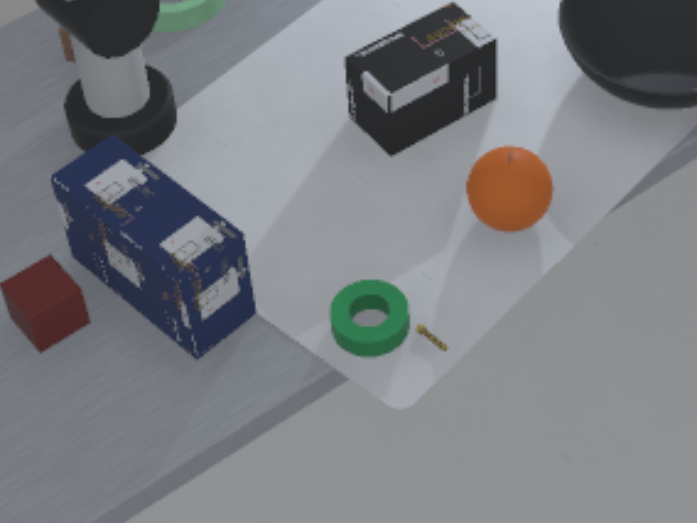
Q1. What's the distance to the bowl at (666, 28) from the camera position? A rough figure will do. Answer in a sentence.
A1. The camera is 1.5 m from the bowl at (666, 28).

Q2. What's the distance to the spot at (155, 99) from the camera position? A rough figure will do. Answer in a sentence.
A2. The camera is 1.4 m from the spot at (155, 99).

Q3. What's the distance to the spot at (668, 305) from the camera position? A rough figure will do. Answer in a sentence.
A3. The camera is 2.2 m from the spot at (668, 305).

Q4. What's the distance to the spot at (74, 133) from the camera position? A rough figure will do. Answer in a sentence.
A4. The camera is 1.4 m from the spot at (74, 133).

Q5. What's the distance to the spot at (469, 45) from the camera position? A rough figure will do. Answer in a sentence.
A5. The camera is 1.4 m from the spot at (469, 45).

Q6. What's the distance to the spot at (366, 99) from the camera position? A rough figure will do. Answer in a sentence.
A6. The camera is 1.4 m from the spot at (366, 99).

